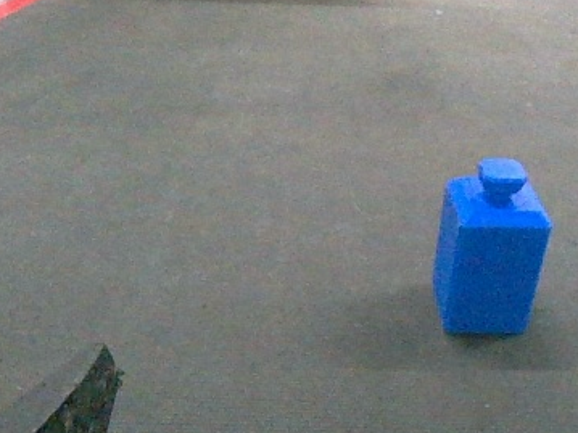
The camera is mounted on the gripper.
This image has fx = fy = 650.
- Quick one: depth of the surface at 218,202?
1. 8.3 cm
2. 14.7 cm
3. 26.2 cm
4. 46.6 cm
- 4. 46.6 cm
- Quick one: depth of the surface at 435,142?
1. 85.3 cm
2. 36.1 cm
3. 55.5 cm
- 3. 55.5 cm
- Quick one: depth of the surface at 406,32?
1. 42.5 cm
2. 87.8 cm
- 2. 87.8 cm
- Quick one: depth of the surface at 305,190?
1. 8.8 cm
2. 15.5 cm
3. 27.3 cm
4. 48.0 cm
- 4. 48.0 cm
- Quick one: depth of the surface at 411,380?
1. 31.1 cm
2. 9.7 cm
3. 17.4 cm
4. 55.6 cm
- 1. 31.1 cm
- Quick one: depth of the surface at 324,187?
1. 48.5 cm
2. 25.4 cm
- 1. 48.5 cm
